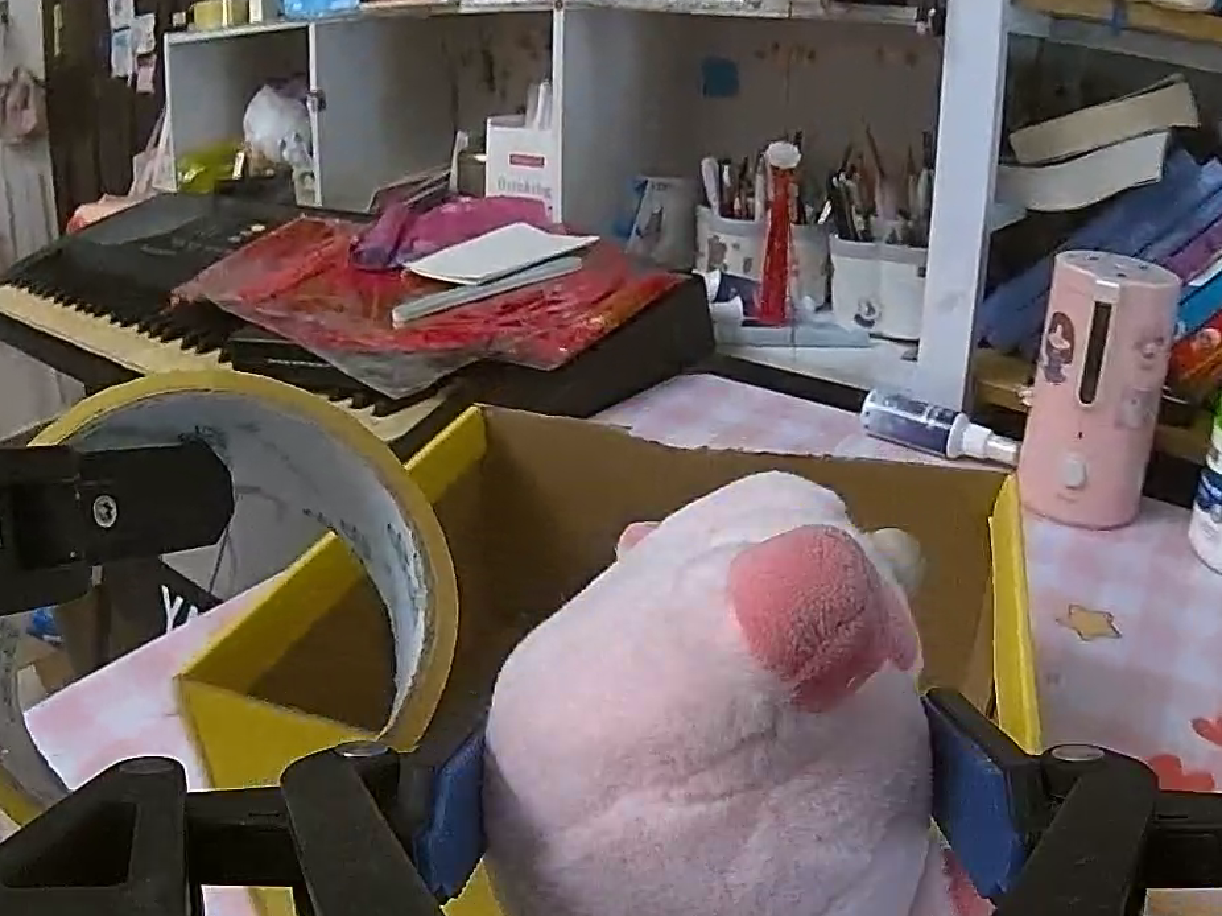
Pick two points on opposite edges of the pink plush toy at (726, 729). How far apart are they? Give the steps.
Real size ≈ 5.4 cm
Endpoints: (483, 729), (929, 729)
Apparent size = 929 − 483 = 446 px
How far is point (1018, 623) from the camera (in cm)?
30.7
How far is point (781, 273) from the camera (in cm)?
77.1
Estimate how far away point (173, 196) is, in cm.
123.6
